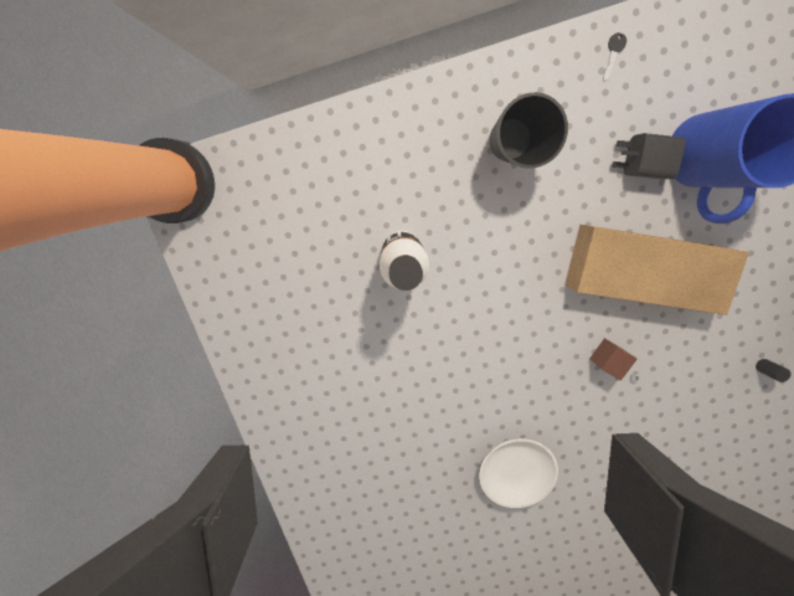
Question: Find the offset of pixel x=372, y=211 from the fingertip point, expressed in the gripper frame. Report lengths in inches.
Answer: 1.1 left; 1.9 up; 16.5 forward

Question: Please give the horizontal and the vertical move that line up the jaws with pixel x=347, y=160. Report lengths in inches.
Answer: 2.1 left; 4.0 up

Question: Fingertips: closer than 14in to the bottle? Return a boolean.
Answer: True

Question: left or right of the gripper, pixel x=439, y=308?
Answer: right

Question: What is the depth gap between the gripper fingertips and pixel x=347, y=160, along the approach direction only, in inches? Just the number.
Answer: 16.5

